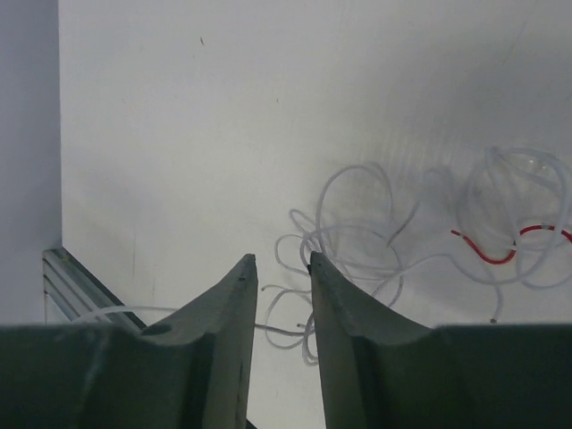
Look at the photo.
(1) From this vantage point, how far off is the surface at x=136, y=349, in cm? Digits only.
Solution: 3.8
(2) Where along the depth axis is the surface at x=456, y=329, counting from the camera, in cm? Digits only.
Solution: 3.3
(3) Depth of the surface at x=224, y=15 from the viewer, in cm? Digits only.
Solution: 23.9
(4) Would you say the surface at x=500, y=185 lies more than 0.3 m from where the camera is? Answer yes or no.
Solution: no
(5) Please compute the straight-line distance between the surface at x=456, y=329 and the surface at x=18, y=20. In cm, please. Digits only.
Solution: 60.2
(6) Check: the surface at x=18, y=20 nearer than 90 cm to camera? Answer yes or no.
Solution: yes
